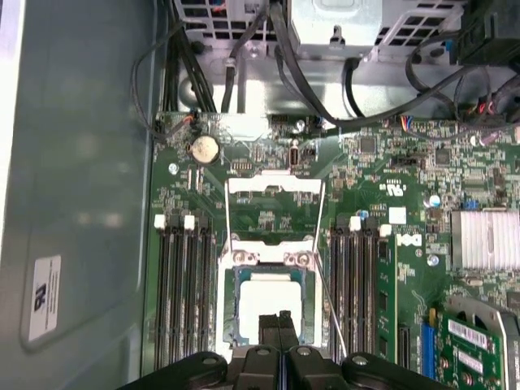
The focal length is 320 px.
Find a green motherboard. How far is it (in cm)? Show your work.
Location: (387, 198)
Opposite edges: (148, 242), (453, 254)
Size in pixels = √((453 - 148)² + (254 - 242)²) = 305 px
Physical size ≈ 22.7 cm
Distance = focal length · physical size / size in pixels = 320 · 22.7 / 305 = 23.8 cm
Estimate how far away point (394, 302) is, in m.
0.204
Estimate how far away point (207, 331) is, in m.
0.230
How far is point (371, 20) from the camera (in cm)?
16.8
